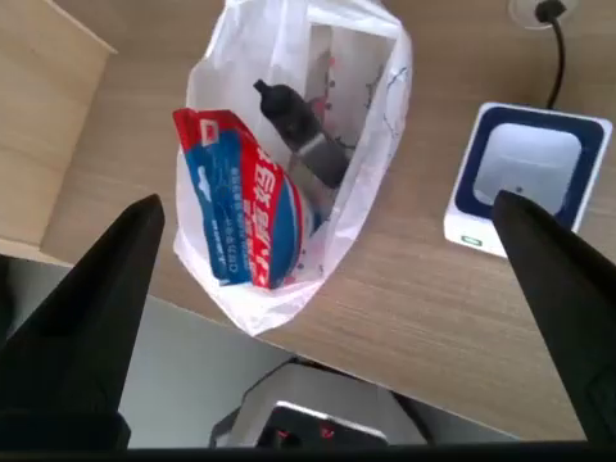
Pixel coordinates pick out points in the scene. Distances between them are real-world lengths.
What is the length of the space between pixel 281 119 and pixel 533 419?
32.1 centimetres

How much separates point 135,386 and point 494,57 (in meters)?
1.330

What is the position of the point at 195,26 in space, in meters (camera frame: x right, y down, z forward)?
(-0.158, -0.288, 0.584)

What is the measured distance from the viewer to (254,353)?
118.5 cm

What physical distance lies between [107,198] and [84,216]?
44 millimetres

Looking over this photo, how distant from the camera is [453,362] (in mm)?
360

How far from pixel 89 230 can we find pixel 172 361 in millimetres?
841

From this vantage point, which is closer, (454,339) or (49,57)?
(454,339)

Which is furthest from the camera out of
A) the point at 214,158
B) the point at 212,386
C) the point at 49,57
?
the point at 212,386

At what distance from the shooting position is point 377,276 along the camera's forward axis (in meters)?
0.401

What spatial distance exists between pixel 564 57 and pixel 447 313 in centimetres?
25.9

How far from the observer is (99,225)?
550 mm

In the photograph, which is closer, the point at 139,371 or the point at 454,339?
the point at 454,339

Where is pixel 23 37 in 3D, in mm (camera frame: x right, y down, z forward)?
(-373, -254, 535)

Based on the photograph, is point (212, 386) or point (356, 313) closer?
point (356, 313)

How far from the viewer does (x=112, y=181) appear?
22.13 inches

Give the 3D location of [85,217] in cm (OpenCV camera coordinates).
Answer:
(-30.4, -1.8, 56.3)

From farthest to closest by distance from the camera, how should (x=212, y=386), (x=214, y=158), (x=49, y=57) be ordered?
(x=212, y=386) > (x=49, y=57) > (x=214, y=158)

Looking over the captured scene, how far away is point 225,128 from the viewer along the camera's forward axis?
36.2cm

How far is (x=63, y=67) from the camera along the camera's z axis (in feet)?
1.938

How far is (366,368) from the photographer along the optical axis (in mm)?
383

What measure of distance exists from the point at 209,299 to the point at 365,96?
10.45 inches

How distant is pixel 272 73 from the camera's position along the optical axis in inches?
17.92
